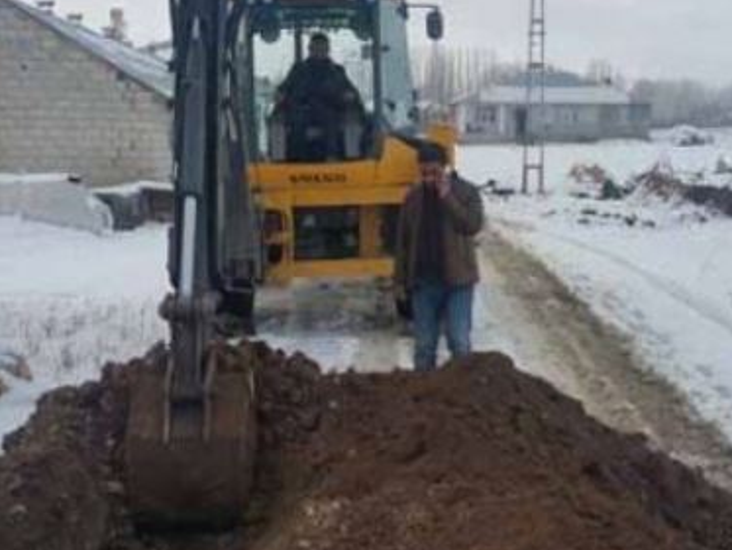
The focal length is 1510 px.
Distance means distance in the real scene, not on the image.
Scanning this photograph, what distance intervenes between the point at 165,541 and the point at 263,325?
25.0 ft

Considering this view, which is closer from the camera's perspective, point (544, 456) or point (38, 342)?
point (544, 456)

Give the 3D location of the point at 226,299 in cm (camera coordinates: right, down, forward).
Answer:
(-130, 23, 1413)

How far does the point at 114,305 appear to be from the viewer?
1595cm

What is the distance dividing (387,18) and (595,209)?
20.0 m

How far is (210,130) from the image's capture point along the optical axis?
829 centimetres

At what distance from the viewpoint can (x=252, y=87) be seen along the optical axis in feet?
49.4

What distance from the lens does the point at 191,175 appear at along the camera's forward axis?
786 cm

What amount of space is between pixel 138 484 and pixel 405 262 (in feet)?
10.8

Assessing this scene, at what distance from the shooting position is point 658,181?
38.0 metres

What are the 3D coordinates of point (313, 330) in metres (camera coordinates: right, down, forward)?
(-0.51, 0.54, 14.65)

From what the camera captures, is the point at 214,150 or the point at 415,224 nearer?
the point at 214,150

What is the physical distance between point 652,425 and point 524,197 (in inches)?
1178

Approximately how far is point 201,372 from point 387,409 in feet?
4.06

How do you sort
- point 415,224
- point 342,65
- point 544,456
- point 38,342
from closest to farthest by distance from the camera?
point 544,456
point 415,224
point 38,342
point 342,65

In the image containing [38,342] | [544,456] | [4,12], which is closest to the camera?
[544,456]

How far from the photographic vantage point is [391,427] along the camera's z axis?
7815 millimetres

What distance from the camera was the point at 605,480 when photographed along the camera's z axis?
7.18 metres

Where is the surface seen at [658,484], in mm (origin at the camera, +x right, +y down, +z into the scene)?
(1456, 1040, 7506)

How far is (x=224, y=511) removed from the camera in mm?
7354

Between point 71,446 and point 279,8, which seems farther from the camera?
point 279,8

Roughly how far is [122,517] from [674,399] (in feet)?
15.8

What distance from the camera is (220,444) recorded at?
23.8ft
